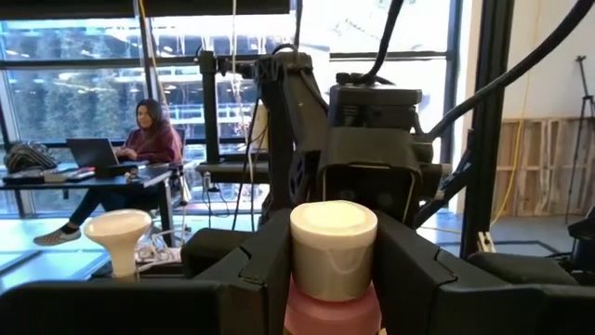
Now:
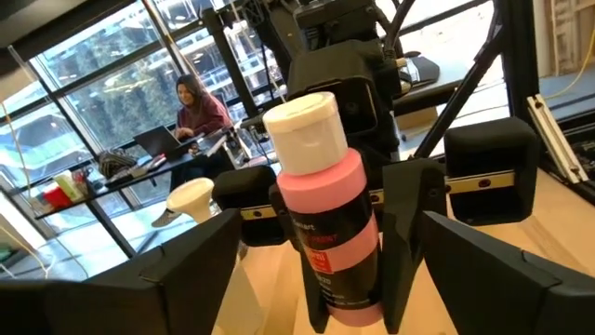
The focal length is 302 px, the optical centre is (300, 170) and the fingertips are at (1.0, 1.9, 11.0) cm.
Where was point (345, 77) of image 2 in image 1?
[396, 165]
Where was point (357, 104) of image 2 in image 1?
[392, 198]
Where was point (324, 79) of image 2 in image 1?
[372, 160]
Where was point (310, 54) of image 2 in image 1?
[354, 129]
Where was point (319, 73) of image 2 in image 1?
[365, 152]
